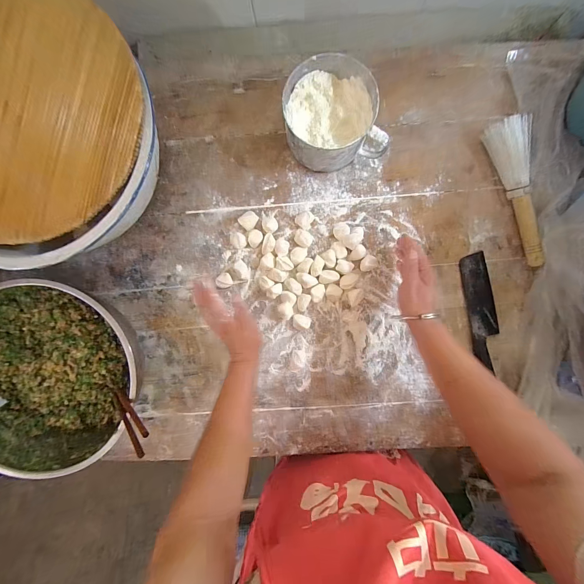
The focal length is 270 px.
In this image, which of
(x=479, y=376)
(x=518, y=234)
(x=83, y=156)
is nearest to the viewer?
(x=479, y=376)

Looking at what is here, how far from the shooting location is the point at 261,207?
0.51 m

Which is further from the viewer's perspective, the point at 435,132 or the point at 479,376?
the point at 435,132

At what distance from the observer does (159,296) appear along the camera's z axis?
1.720ft

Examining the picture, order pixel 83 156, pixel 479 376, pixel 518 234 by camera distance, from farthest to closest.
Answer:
pixel 518 234 → pixel 83 156 → pixel 479 376

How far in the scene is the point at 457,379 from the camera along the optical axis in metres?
0.36

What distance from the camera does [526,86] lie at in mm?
486

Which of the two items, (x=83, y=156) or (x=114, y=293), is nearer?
(x=83, y=156)

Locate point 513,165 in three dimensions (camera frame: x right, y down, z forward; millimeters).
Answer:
(378, -216, 466)

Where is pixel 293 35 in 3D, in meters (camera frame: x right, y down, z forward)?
(0.004, -0.515, 0.549)

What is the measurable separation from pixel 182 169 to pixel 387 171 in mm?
381

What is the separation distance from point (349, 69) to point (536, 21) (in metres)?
0.45

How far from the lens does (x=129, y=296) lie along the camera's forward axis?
1.725 feet

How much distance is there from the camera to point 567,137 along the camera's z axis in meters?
0.46

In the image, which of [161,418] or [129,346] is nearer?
[129,346]

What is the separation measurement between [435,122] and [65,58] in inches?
22.95

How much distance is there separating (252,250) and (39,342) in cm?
41.1

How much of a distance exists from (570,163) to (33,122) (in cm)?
82.2

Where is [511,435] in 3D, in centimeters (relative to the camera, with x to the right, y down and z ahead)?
(24.7, 16.1, 30.8)

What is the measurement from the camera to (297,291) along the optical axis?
502 mm

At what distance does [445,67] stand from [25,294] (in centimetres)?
82.6

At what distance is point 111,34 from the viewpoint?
1.195 ft

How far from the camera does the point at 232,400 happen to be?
15.37 inches
